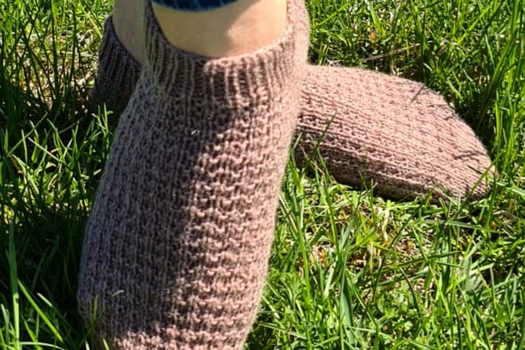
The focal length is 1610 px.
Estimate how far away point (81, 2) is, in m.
1.112
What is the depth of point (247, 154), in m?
0.857
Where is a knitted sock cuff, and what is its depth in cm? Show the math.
Location: (220, 71)
Endpoints: (143, 66), (301, 68)
Size in pixels = √((301 - 143)² + (68 - 66)²) = 158 px
Actual size ≈ 8.3 cm
Depth = focal length · actual size / size in pixels = 1610 · 8.3 / 158 = 84.6 cm
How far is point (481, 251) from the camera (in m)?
0.957
